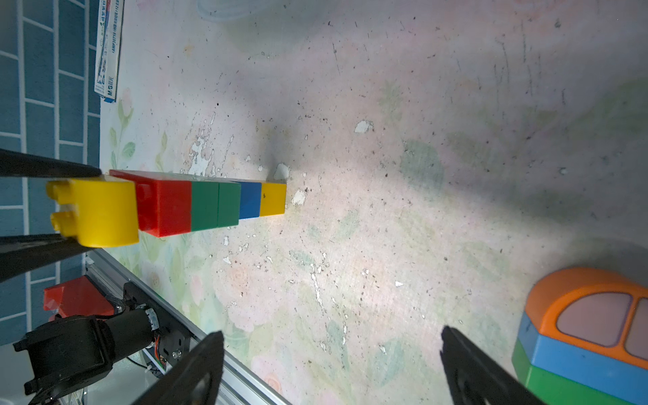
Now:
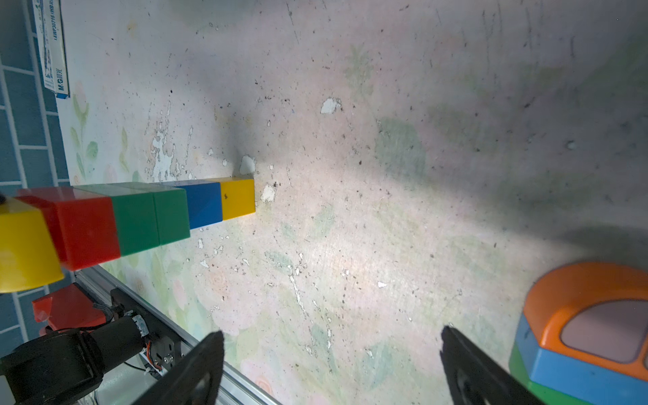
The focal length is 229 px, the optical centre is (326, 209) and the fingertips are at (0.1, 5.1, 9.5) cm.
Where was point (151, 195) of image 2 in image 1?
[217, 184]
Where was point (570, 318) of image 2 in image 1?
[564, 308]
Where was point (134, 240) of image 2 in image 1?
[200, 219]
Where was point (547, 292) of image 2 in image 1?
[545, 291]
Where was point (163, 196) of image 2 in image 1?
[225, 186]
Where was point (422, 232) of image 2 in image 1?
[437, 237]
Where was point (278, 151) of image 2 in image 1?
[312, 161]
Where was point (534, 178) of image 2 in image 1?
[534, 195]
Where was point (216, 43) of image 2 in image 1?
[266, 68]
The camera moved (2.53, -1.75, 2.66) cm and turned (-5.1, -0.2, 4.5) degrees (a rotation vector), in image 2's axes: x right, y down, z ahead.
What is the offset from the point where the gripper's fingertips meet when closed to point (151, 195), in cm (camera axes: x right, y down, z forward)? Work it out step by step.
In image 1: (217, 184)
Lens distortion: small
Without the rotation = (217, 184) rotated by (5.1, 0.2, -4.5) degrees = (214, 172)
Disparity in x = 214 − 151 = 63 px
Pixels from centre = 214 − 326 = -112 px
Depth = (focal length × move right − pixels from centre × move ahead) ÷ disparity = (229 × 2.53 − (-112) × 2.66) ÷ 63 = (579.37 − (-297.92)) ÷ 63 = 877.29 ÷ 63 = 13.9 cm
Right of the camera = (x − centre x) × depth ÷ focal length = (151 − 326) × 13.9 ÷ 229 = -10.6 cm
Down from the camera = (y − centre y) × depth ÷ focal length = (195 − 209) × 13.9 ÷ 229 = -0.8 cm
From the fingertips = (right, down, depth) − fingertips = (-10.6, -0.8, 13.9) − (0.1, 5.1, 9.5) = (-10.7, -5.9, 4.4) cm
If I closed now, would that point be between the fingertips? no
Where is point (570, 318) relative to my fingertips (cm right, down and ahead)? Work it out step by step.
In image 1: (564, 308)
Lens distortion: small
Without the rotation = (564, 308) rotated by (5.1, 0.2, -4.5) degrees = (565, 267)
Disparity in y = 267 − 318 = -51 px
Pixels from centre = 267 − 209 = 58 px
Depth = (focal length × move down − pixels from centre × move ahead) ÷ disparity = (229 × (-1.75) − 58 × 2.66) ÷ (-51) = (-400.75 − 154.28) ÷ (-51) = -555.03 ÷ (-51) = 10.9 cm
Right of the camera ≈ 11.6 cm
Down from the camera ≈ 4.9 cm
From the fingertips = (right, down, depth) − fingertips = (11.6, 4.9, 10.9) − (0.1, 5.1, 9.5) = (11.5, -0.2, 1.4) cm
If I closed now, would that point be between the fingertips? no
